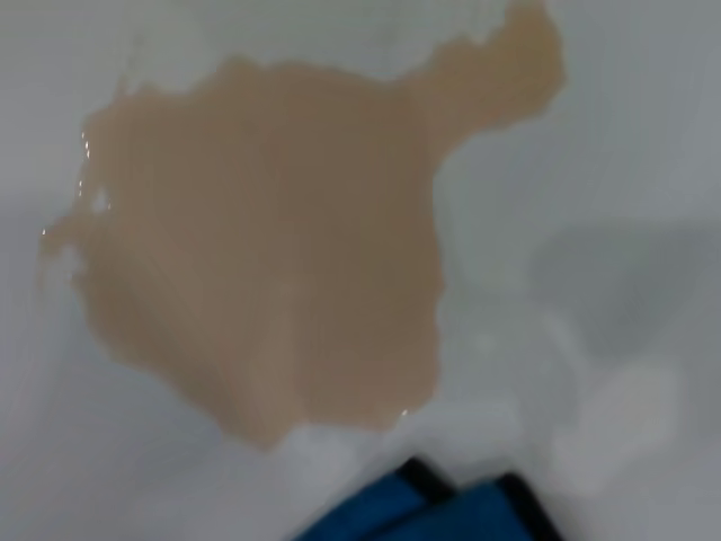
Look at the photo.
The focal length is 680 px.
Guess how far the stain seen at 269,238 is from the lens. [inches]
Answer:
~9.6 inches.
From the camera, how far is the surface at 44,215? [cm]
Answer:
~24.1 centimeters.
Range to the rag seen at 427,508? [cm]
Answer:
~23.1 centimeters.
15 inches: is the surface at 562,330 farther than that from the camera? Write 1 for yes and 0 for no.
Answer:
0
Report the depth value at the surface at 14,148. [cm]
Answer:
~24.4 centimeters.
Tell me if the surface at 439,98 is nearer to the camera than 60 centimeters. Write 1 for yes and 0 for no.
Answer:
1
